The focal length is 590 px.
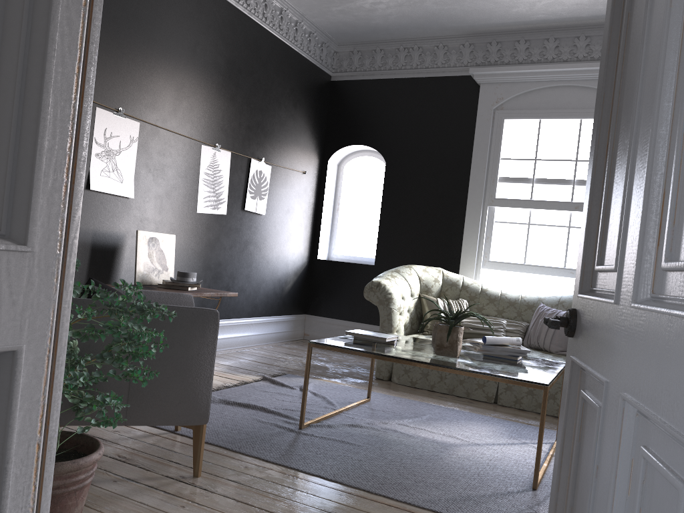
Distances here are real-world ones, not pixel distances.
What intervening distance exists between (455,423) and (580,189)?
3.38 metres

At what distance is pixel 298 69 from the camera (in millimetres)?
7149

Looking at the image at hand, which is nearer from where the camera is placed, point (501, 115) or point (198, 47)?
point (198, 47)

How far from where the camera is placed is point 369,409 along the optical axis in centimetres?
444

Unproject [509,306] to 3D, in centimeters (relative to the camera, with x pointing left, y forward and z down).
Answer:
(-173, 610, 40)

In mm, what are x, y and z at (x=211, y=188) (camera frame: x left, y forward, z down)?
(1309, 5937, -805)

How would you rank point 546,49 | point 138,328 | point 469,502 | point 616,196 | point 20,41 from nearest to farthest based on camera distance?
point 20,41
point 616,196
point 138,328
point 469,502
point 546,49

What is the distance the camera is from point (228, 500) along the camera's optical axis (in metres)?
2.57

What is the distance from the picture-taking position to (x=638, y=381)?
39.7 inches

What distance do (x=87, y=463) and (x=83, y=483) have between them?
90 mm

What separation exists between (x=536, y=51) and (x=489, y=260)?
241 cm

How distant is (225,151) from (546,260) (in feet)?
12.1

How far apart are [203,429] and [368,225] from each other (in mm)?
5432

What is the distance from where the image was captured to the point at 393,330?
5.64 meters

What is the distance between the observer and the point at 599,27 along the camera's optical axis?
6364mm

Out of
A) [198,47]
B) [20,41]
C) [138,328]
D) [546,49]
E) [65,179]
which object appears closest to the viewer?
[20,41]

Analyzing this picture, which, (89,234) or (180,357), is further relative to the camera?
(89,234)

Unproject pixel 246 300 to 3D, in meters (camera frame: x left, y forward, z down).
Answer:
(1.08, 6.68, 0.36)

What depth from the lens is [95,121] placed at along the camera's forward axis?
4617mm

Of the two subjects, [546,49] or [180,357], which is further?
[546,49]

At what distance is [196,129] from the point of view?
5.65 meters

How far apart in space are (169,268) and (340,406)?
1908 millimetres

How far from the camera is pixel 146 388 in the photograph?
8.68 feet
